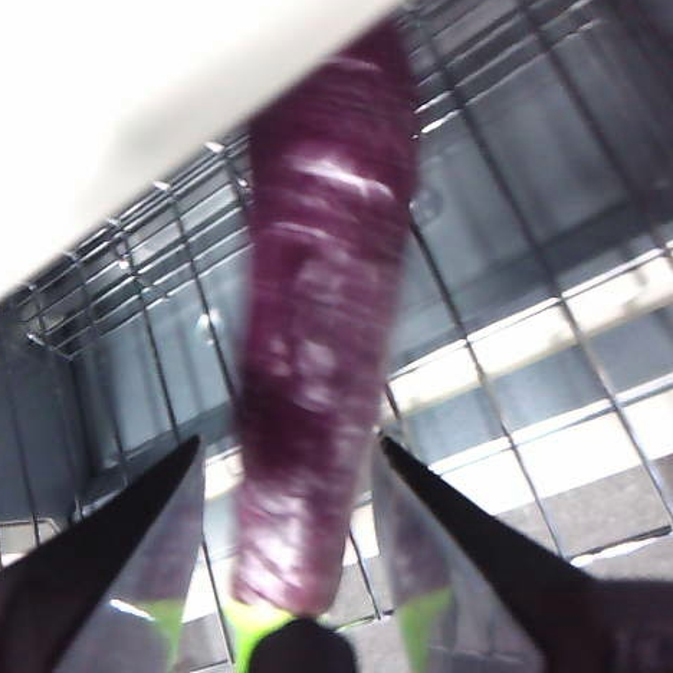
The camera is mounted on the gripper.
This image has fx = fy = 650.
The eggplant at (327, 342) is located 2.3 cm from the end effector's fingertips.
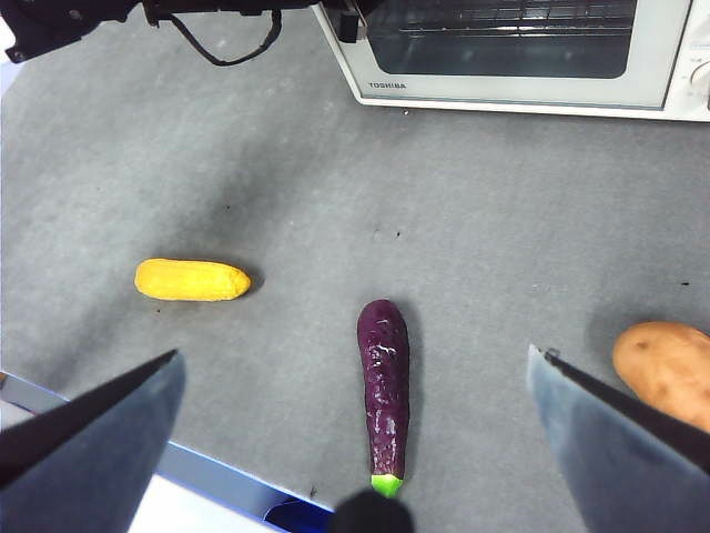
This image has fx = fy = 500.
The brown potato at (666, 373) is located 28.7 cm from the end effector's fingertips.
